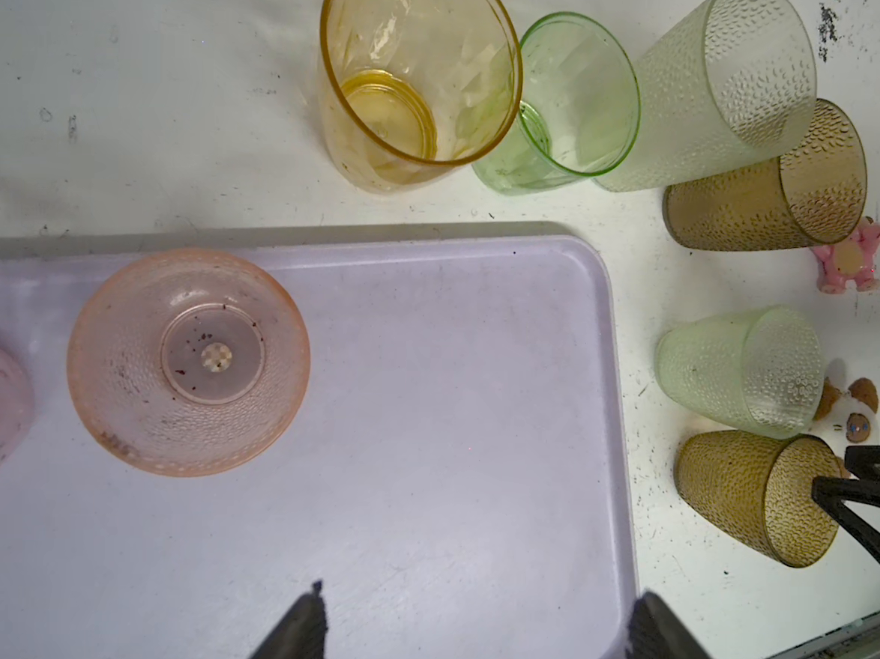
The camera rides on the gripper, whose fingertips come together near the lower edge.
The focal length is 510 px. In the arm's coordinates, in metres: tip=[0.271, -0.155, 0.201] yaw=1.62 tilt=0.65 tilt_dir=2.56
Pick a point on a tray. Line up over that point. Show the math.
Tray: pixel (25, 654)
Where the gripper would land: (322, 450)
Offset right in the image ≈ -0.121 m
Offset up in the image ≈ -0.072 m
Image right, in the arm's axes = (cos(yaw), sin(yaw)) = (cos(1.62), sin(1.62)) = (-0.049, 0.999)
Image up, in the arm's axes = (-sin(yaw), cos(yaw)) = (-0.999, -0.049)
Move = offset right × image right + offset up × image up = -0.121 × (-0.049, 0.999) + (-0.072) × (-0.999, -0.049) = (0.078, -0.117) m
Goal = tip + move = (0.271, -0.155) + (0.078, -0.117) = (0.349, -0.272) m
Distance to move = √(0.078² + (-0.117)²) = 0.141 m
Lined up before the move (within 0.02 m)? 0.141 ≥ 0.02, so no
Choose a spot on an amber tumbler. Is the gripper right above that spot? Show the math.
Amber tumbler: pixel (745, 476)
Where the gripper would land: (322, 450)
Offset right in the image ≈ 0.233 m
Offset up in the image ≈ -0.022 m
Image right, in the arm's axes = (cos(yaw), sin(yaw)) = (cos(1.62), sin(1.62)) = (-0.049, 0.999)
Image up, in the arm's axes = (-sin(yaw), cos(yaw)) = (-0.999, -0.049)
Move = offset right × image right + offset up × image up = 0.233 × (-0.049, 0.999) + (-0.022) × (-0.999, -0.049) = (0.011, 0.234) m
Goal = tip + move = (0.271, -0.155) + (0.011, 0.234) = (0.282, 0.079) m
Distance to move = √(0.011² + 0.234²) = 0.234 m
Lined up (within 0.02 m)? 0.234 ≥ 0.02, so no
